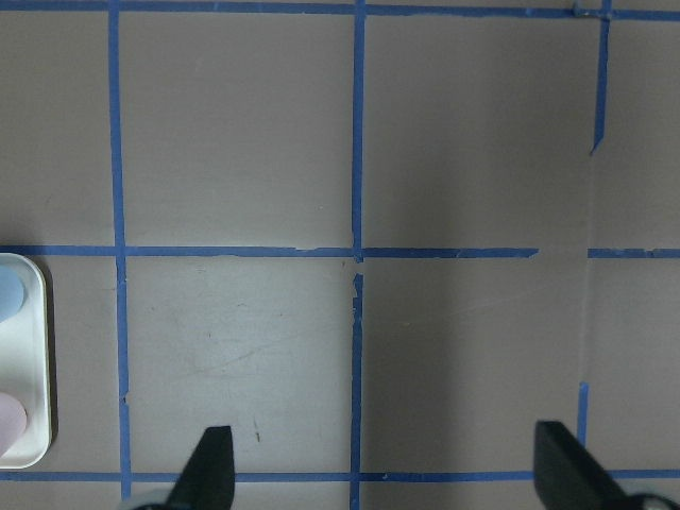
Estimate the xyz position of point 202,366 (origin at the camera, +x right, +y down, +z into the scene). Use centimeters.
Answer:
(-15.1, 11.5, 51.2)

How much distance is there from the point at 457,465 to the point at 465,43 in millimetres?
435

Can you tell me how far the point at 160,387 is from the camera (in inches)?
20.22

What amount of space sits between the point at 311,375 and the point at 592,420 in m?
0.304

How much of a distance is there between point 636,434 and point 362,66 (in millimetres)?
483

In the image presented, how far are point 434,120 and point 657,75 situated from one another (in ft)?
0.746

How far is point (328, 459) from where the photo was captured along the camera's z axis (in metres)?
0.527

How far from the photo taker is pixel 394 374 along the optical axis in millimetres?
519

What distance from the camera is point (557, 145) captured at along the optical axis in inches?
19.58

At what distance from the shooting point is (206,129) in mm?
485

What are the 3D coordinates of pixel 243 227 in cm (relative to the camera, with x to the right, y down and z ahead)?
(-10.5, -2.6, 49.7)

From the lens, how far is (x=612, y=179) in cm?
50.3

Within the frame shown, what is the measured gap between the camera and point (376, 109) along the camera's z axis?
48.8 centimetres

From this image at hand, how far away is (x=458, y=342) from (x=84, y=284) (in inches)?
15.18

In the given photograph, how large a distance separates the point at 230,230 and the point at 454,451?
1.086ft

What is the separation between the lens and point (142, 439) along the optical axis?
519 millimetres

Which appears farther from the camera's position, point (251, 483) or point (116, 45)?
point (251, 483)

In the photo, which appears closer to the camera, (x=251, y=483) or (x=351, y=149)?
(x=351, y=149)

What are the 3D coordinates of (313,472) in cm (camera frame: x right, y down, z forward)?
(-3.7, 23.2, 52.7)

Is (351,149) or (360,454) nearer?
(351,149)

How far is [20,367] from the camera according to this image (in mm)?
502
